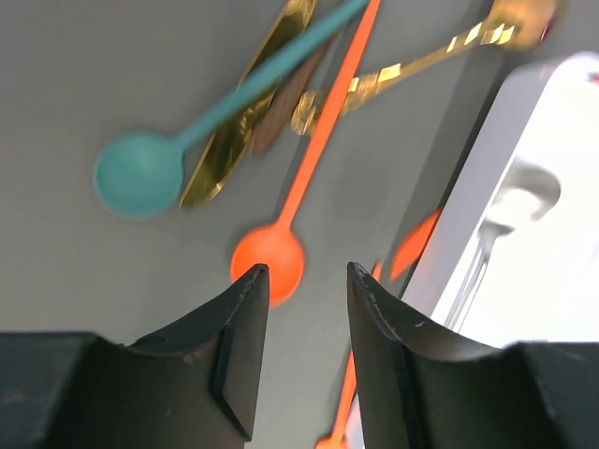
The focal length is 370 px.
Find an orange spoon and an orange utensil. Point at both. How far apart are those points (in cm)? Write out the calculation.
Orange spoon: at (271, 245), depth: about 21.4 cm
Orange utensil: at (410, 250), depth: about 22.8 cm
Offset across the image: about 8.5 cm
Depth offset = 22.8 - 21.4 = 1.4 cm
Straight-line distance = sqrt(offset across the image^2 + depth offset^2) = sqrt(8.5^2 + 1.4^2) = 8.6 cm
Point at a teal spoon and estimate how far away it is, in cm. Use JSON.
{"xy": [138, 172], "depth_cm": 19.3}
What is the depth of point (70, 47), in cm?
18.4
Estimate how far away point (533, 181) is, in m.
0.191
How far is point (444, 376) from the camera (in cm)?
4.6
